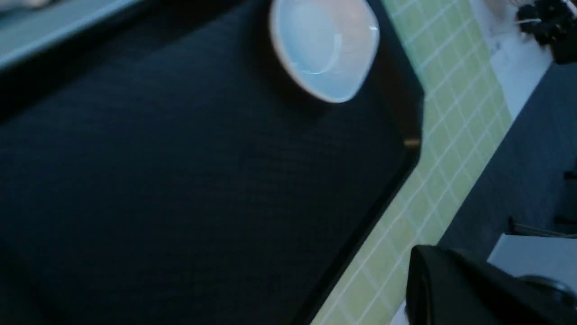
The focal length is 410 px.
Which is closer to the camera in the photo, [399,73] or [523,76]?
[399,73]

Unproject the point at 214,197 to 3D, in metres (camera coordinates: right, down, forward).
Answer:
(-0.058, 0.023, 0.313)

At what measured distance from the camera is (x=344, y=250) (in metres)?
0.403

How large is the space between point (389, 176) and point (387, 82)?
0.338 ft

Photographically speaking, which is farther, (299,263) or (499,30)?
(499,30)

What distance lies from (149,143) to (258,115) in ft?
0.317

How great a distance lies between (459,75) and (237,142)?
0.379 m

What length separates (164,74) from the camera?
0.292 m

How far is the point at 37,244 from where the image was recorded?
0.777ft

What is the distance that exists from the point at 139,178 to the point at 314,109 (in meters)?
0.178

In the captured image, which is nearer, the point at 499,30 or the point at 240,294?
the point at 240,294

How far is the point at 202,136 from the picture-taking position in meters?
0.309

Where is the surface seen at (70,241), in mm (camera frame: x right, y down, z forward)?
(-133, 45, 248)

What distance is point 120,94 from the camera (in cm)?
27.2

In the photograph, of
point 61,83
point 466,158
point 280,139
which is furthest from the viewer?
point 466,158

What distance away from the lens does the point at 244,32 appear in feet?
1.111

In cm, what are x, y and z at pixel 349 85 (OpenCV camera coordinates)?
(5.6, -7.7, 38.6)

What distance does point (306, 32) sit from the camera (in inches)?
14.67

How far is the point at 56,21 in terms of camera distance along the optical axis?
243 mm

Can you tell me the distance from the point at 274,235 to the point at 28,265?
178 millimetres

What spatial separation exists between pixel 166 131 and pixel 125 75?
0.045m

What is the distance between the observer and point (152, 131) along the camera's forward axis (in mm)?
285

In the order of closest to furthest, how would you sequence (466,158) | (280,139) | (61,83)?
(61,83) → (280,139) → (466,158)
